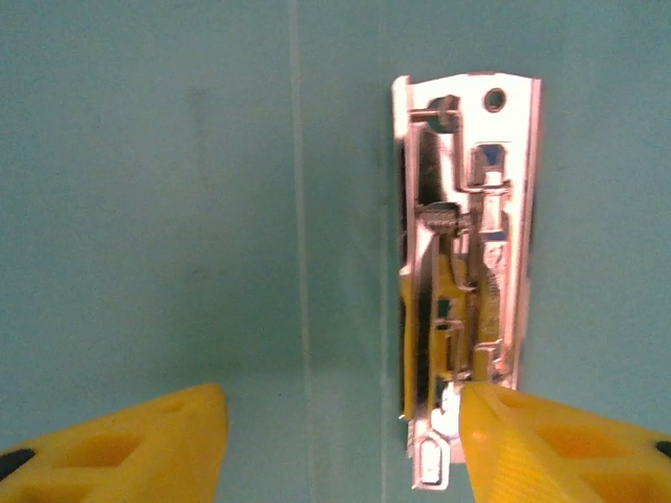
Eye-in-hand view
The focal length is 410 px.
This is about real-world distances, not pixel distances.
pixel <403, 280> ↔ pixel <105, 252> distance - 7.2 cm
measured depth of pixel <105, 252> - 9.7 cm
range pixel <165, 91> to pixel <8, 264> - 5.5 cm
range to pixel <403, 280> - 10.0 cm
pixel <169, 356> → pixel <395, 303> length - 5.9 cm
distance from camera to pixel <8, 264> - 9.6 cm
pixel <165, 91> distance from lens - 9.1 cm
